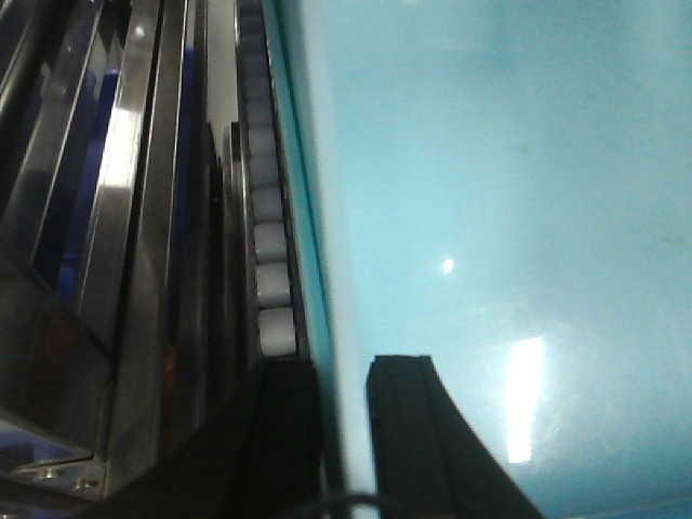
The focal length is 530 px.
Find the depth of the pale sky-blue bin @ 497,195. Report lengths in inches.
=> 8.3
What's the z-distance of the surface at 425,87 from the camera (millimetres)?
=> 219
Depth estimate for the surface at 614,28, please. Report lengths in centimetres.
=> 22.4
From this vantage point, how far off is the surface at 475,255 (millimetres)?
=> 210
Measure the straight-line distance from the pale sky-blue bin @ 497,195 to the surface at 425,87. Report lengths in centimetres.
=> 5.3
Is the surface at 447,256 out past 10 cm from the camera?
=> yes
